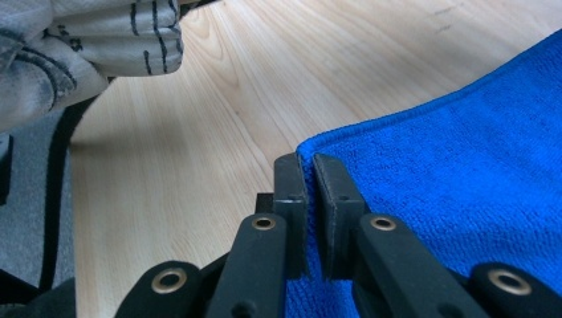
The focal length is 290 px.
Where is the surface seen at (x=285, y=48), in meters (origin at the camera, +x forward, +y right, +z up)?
(0.242, 0.004, 0.093)

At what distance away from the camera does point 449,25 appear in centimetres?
23.4

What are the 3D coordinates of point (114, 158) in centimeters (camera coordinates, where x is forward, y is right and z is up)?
(19.5, -11.3, 0.0)

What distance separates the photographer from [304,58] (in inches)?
9.13

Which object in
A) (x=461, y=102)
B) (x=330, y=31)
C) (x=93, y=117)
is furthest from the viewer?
(x=330, y=31)

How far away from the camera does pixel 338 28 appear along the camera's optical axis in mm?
250

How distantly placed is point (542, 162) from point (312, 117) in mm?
128

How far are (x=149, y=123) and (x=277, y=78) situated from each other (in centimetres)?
10.1

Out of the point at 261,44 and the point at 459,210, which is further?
the point at 261,44

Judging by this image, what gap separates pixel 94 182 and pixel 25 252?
0.947 meters

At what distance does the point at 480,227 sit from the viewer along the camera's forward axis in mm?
122

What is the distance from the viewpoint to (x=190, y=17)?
0.291 metres

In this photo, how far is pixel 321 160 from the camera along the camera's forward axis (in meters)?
0.103

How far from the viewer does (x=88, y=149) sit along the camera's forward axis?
0.203m

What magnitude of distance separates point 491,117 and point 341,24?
14.3cm

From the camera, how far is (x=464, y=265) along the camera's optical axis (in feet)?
0.369

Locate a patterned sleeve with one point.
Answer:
(80,45)

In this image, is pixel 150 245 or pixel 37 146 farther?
pixel 37 146
